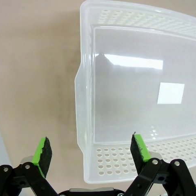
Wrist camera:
> Can you estimate how far the white square sticker near (171, 93) is from the spot at pixel (59, 18), in cm?
Just about 20.4 cm.
> Tell me if the white square sticker near (171, 93) is nearer to the camera than 10 cm. Answer yes or no.
no
> Which is more close to camera, the spot at pixel (32, 142) or the spot at pixel (115, 167)?
the spot at pixel (115, 167)
> What's the camera depth reading for the spot at pixel (178, 133), in cm?
About 25.3 cm.
> How far would I have to move to get from the spot at pixel (18, 103) to the spot at pixel (18, 85) in a straight line, in cm?
~2.9 cm
> Which is at less depth: the spot at pixel (164, 95) or the spot at pixel (59, 18)?
The spot at pixel (59, 18).
> Range to the spot at pixel (18, 85), in cm?
Depth: 20.1 cm.
> what depth is the spot at pixel (18, 103) at
In cm, please.
The depth is 21.1 cm.
